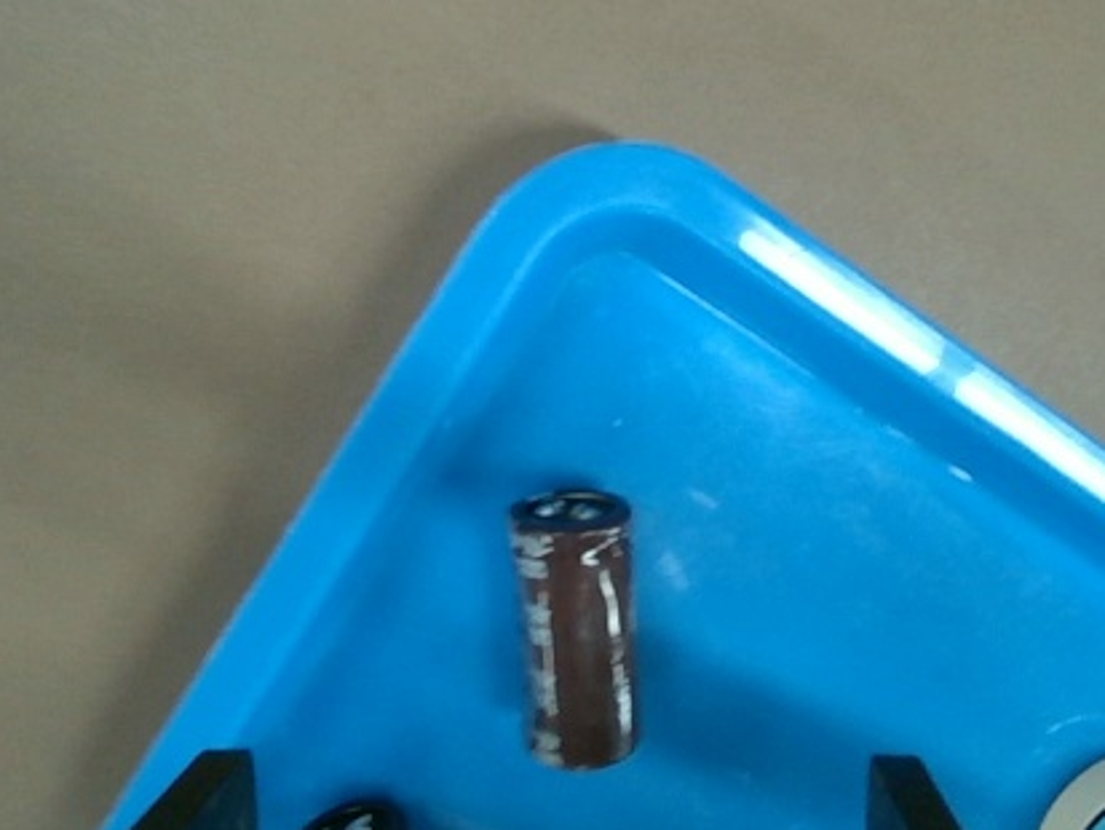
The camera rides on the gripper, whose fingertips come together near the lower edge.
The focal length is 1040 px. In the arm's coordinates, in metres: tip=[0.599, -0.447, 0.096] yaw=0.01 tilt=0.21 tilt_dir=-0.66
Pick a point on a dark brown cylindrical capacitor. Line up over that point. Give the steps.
Dark brown cylindrical capacitor: pixel (568, 534)
Spot straight below the gripper: (526, 620)
Offset right in the picture ≈ 0.010 m
Offset up in the picture ≈ 0.021 m
Picture right, in the arm's axes = (cos(yaw), sin(yaw)) = (cos(0.01), sin(0.01)) = (1.000, 0.010)
Picture up, in the arm's axes = (-sin(yaw), cos(yaw)) = (-0.010, 1.000)
Move = offset right · picture right + offset up · picture up = 0.010 · (1.000, 0.010) + 0.021 · (-0.010, 1.000) = (0.010, 0.021) m
New position = tip + move = (0.599, -0.447) + (0.010, 0.021) = (0.609, -0.426) m
Distance to move = √(0.010² + 0.021²) = 0.023 m
Already lined up (within 0.02 m)? 0.023 ≥ 0.02, so no
